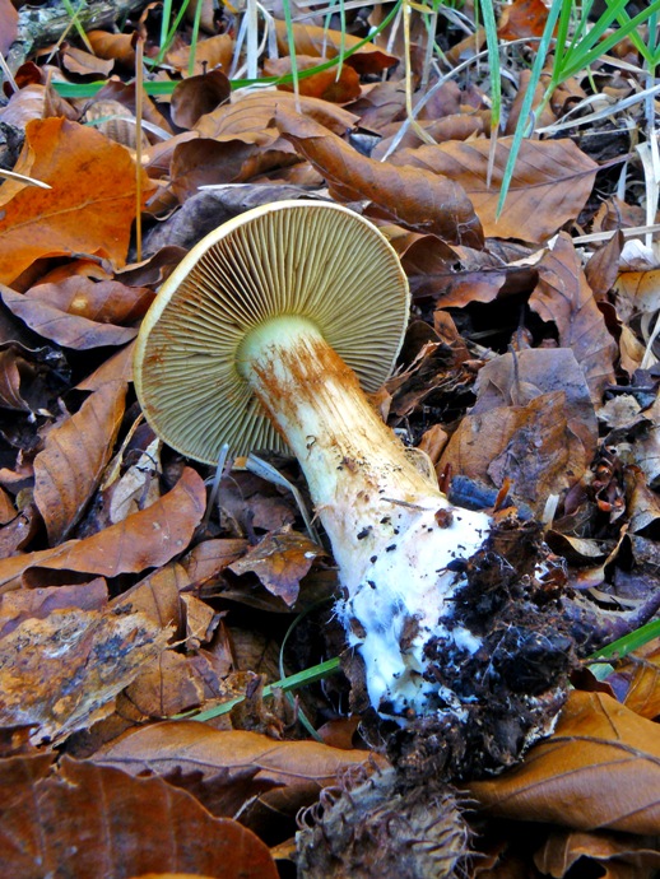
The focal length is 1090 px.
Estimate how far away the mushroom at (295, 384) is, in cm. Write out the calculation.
Endpoints: (232, 219), (403, 719)
Physical size ≈ 11.5 cm
Size in pixels = √((403 - 232)² + (719 - 219)²) = 528 px
Distance from the camera = focal length × physical size / size in pixels = 1090 × 11.5 / 528 = 23.7 cm
